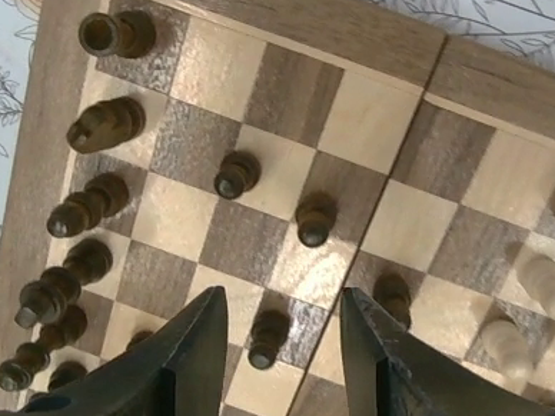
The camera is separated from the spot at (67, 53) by 8.4 inches.
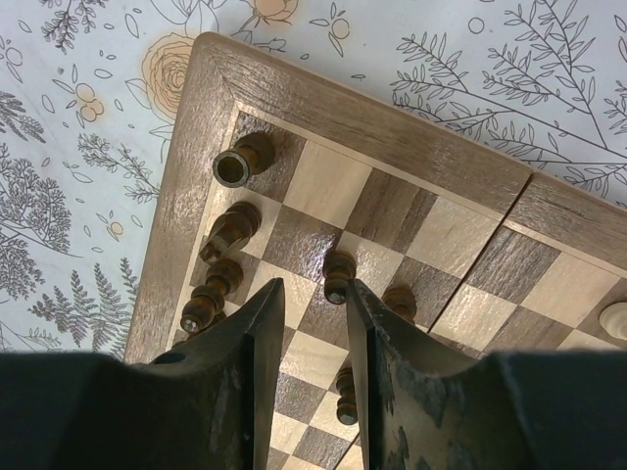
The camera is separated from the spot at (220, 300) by 6.6 inches.
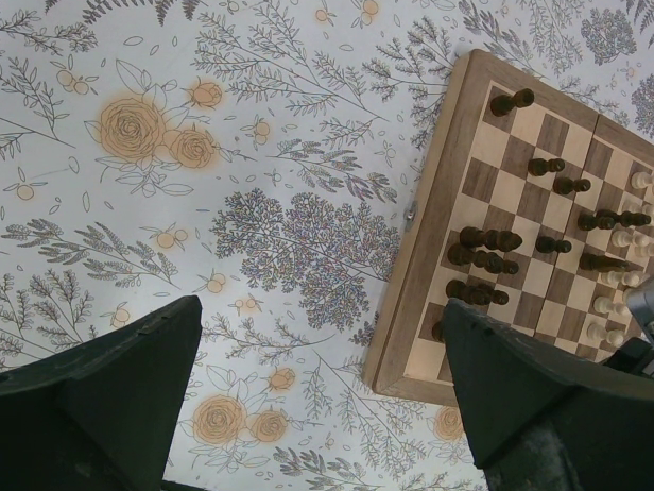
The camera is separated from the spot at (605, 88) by 16.2 inches.
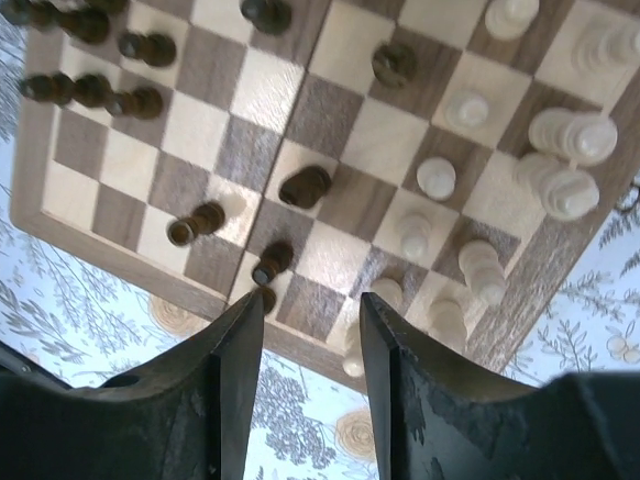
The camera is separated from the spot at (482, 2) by 6.7 inches.
